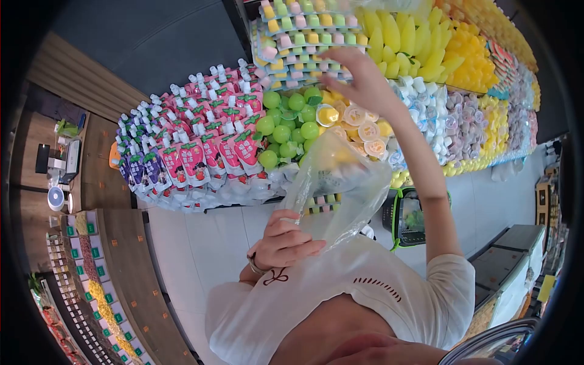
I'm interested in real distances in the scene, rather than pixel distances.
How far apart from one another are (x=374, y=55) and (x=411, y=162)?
0.301 meters

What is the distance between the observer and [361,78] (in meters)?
0.208

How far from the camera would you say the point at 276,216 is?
0.256 metres

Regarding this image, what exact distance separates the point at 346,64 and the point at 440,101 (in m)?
0.441

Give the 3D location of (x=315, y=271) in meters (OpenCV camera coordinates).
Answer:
(0.037, 0.138, 0.253)

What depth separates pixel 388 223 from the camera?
116.6cm

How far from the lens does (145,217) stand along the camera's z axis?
148.8 cm

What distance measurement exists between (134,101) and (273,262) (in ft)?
1.935

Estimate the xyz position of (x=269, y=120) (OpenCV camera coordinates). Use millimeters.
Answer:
(-51, -140, 430)

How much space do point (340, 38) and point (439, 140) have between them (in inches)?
17.22

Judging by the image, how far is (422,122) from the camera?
0.415m

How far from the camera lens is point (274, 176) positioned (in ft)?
1.530

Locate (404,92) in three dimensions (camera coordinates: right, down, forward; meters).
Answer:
(0.294, -0.224, 0.377)

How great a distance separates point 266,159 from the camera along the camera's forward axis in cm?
45.0

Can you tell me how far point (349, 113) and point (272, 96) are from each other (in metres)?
0.194

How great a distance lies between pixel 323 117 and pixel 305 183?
244 millimetres

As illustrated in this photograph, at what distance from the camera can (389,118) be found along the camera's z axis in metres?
0.227

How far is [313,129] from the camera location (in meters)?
0.435
